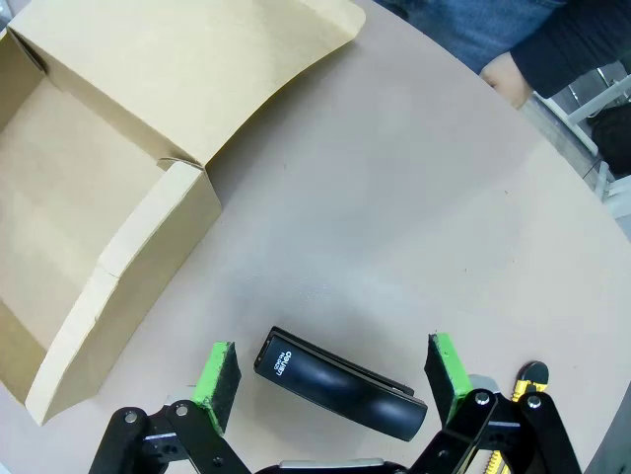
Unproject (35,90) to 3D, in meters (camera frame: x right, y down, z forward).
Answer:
(-0.276, -0.152, 0.249)

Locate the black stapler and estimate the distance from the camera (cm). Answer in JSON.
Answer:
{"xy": [340, 390], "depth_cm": 20.7}

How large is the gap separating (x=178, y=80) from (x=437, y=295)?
9.41 inches

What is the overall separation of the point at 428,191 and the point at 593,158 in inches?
73.41

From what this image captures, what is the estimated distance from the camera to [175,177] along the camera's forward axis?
17.3cm

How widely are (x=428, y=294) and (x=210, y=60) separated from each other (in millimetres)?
229

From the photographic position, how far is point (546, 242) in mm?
289

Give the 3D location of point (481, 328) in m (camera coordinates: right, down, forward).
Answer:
(0.138, 0.069, 0.269)

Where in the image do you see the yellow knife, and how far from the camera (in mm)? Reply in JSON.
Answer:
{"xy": [531, 373], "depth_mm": 263}

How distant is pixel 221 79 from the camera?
0.631ft

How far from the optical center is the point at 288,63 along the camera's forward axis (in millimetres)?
211

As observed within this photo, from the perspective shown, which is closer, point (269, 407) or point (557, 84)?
point (269, 407)

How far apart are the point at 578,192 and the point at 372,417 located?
312mm

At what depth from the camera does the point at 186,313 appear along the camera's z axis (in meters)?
0.244

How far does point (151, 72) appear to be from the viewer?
184 mm

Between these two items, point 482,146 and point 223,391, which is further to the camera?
point 482,146

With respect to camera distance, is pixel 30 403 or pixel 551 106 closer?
pixel 30 403

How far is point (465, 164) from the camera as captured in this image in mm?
289

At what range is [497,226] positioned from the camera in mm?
284
